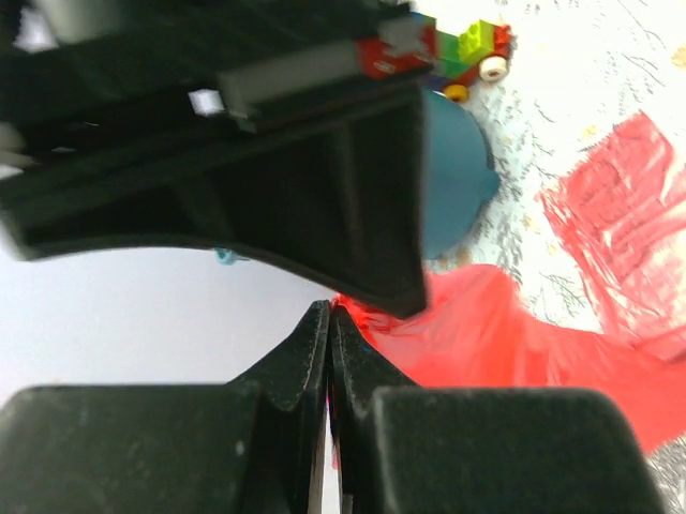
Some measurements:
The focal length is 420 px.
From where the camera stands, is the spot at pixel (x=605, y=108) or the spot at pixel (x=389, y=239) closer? The spot at pixel (x=389, y=239)
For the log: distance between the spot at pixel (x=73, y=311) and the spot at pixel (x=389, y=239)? 52.3 centimeters
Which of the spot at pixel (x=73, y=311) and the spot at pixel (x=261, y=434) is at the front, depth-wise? The spot at pixel (x=261, y=434)
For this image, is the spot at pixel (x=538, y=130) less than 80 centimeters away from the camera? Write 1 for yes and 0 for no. 1
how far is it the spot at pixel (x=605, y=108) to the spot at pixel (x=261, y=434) 42.3 centimeters
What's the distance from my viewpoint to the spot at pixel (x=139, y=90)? 7.2 centimeters
